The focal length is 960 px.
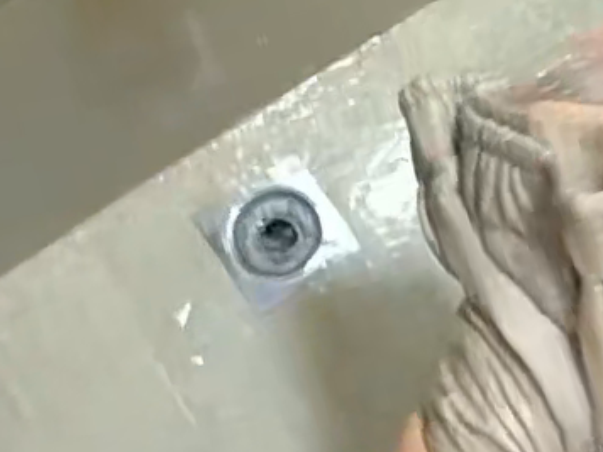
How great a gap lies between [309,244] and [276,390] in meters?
0.12

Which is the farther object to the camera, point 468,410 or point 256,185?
point 256,185

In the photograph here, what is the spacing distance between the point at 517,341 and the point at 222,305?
43.9 centimetres

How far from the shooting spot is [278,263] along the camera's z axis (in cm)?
77.6

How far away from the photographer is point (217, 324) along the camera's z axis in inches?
30.17

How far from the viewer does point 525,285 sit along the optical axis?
0.35 m

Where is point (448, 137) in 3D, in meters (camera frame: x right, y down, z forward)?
(0.060, -0.036, 0.393)

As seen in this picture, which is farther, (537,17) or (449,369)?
(537,17)

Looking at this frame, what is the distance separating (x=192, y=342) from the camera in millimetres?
764

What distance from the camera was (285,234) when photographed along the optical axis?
0.78m

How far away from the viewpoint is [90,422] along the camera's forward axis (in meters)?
0.76

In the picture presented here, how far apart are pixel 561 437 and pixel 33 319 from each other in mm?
529

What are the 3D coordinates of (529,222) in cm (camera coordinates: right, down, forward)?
(8.3, -0.1, 34.4)

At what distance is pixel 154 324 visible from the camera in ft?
2.53

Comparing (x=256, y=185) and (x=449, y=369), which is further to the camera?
(x=256, y=185)

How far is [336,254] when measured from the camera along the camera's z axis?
0.77 metres

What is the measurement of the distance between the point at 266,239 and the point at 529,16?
0.29 m

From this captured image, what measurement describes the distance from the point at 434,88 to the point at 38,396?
1.612 ft

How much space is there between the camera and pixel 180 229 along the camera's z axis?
31.07 inches

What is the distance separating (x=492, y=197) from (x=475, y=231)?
1.6 cm

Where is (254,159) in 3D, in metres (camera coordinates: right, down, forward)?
(-0.038, -0.054, 0.798)
